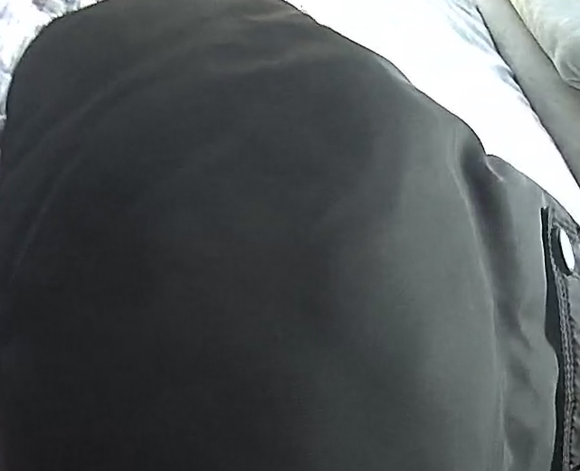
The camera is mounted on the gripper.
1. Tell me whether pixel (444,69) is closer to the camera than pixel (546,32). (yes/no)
Yes.
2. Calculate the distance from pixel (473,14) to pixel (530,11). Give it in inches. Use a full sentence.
The distance separating pixel (473,14) and pixel (530,11) is roughly 4.3 in.
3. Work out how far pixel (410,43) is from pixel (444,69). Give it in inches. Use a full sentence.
The Euclidean distance from pixel (410,43) to pixel (444,69) measures 2.4 in.
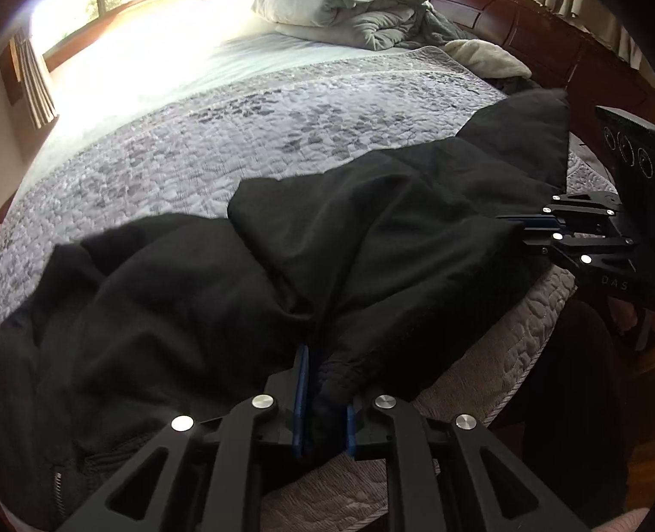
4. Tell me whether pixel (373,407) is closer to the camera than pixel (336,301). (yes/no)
Yes.
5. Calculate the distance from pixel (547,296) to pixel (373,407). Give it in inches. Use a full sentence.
The distance separating pixel (547,296) and pixel (373,407) is roughly 10.0 in.
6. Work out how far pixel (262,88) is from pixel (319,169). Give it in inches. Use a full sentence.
The Euclidean distance from pixel (262,88) to pixel (319,169) measures 13.4 in.
